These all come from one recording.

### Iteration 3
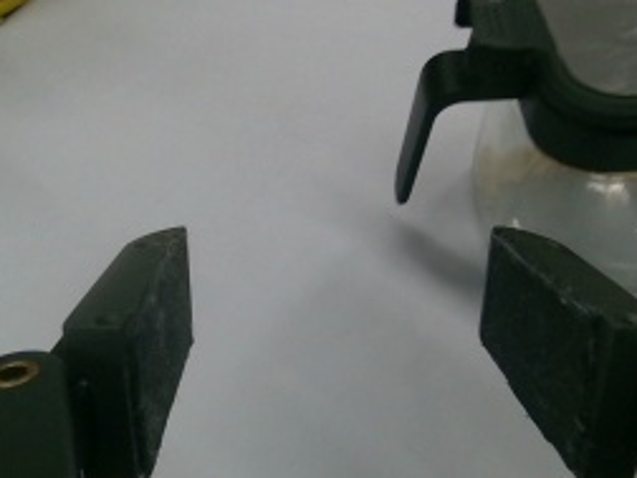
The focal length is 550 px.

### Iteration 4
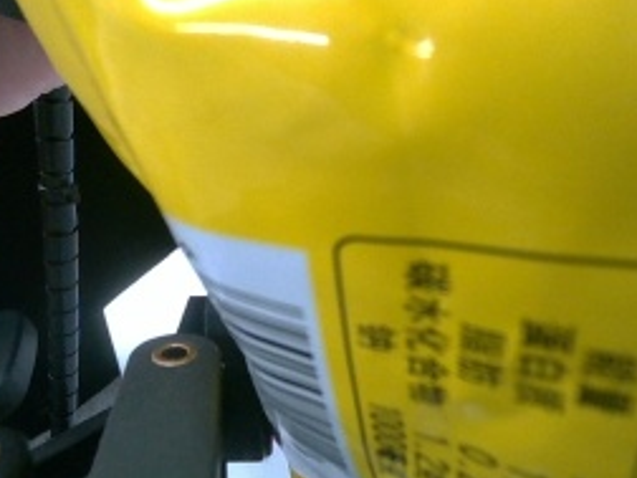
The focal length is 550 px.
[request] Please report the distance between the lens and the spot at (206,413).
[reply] about 7.5 cm
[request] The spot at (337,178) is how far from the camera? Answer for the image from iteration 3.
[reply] about 23.6 cm
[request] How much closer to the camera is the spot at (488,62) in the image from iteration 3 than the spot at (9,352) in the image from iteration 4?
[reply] 10.5 cm
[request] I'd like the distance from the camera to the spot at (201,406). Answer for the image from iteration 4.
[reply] about 7.6 cm
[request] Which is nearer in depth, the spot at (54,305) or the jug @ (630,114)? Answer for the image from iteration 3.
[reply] the jug @ (630,114)
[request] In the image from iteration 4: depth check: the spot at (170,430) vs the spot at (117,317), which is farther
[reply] the spot at (117,317)
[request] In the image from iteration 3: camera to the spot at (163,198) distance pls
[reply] about 23.9 cm
